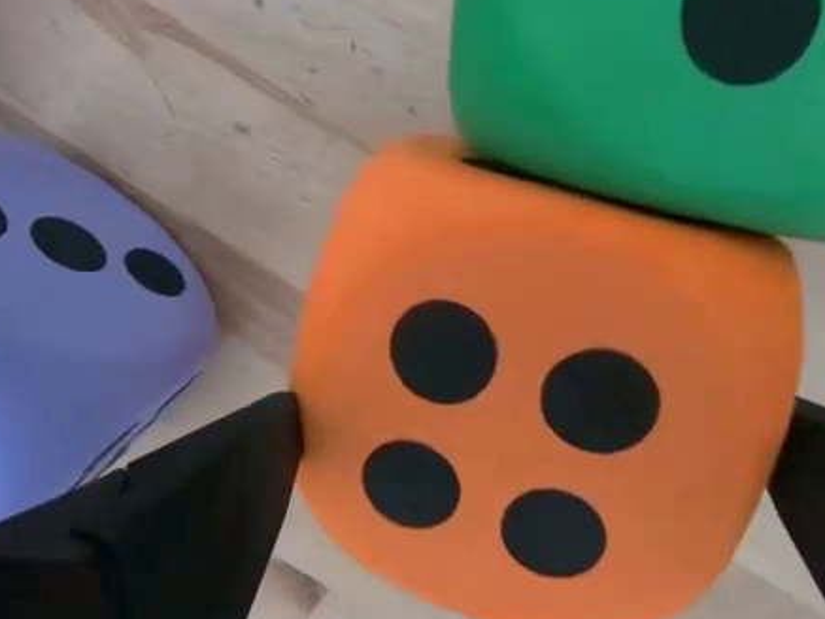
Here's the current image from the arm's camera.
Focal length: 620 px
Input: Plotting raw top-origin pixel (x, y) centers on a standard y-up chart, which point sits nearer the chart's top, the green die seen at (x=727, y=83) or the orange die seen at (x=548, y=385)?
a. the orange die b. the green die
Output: a
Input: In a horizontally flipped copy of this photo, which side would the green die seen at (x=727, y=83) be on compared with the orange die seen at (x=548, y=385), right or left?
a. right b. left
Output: b
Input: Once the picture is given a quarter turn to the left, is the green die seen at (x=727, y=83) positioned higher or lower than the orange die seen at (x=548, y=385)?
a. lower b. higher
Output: b
